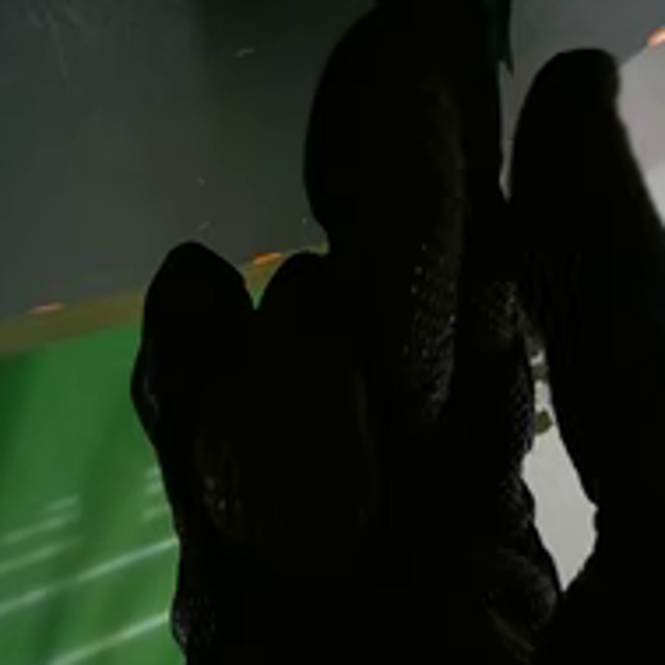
**Question:** Can you tell how far the point at (68, 533) is from the camera (inches)?
**Answer:** about 47 inches

**Question:** Next, the distance between the point at (47, 501) and the point at (29, 645). [inches]
**Answer:** about 8 inches

**Question:** What's the camera depth reading for the point at (29, 645) (inches)?
**Answer:** about 45 inches

**Question:** What distance separates the point at (40, 663) from the point at (86, 617) (inches)?
**Answer:** about 4 inches

**Question:** Report the point-to-point distance between the point at (68, 533) and the point at (26, 504). [inches]
**Answer:** about 4 inches

